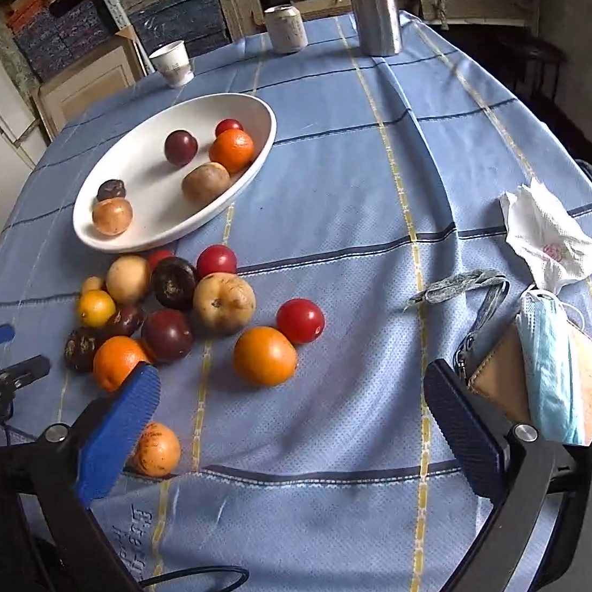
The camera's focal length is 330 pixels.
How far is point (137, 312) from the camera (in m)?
0.24
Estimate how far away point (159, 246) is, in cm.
30.0
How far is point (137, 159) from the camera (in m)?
0.39
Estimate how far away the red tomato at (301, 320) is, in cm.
20.6
